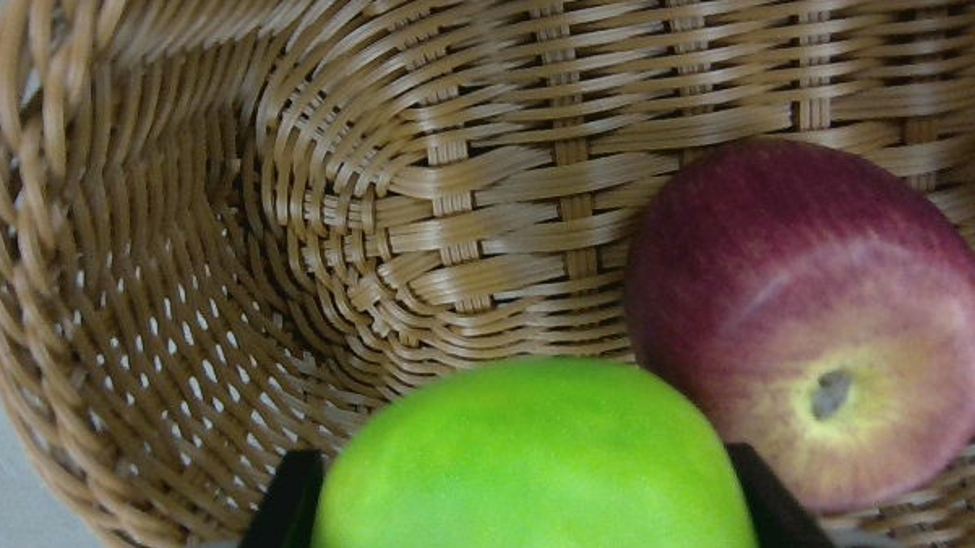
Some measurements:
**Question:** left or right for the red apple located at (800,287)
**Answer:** right

